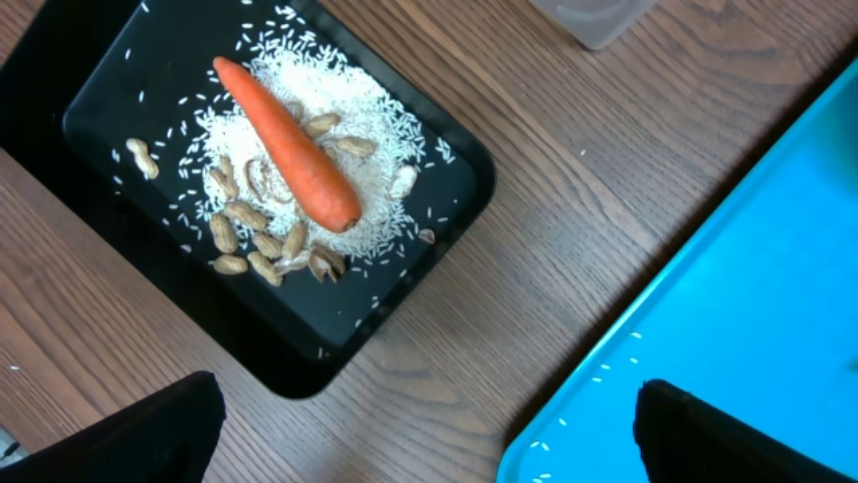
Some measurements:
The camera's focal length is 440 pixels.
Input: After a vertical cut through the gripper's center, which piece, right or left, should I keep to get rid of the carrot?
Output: right
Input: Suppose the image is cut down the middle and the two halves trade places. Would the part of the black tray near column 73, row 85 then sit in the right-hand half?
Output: yes
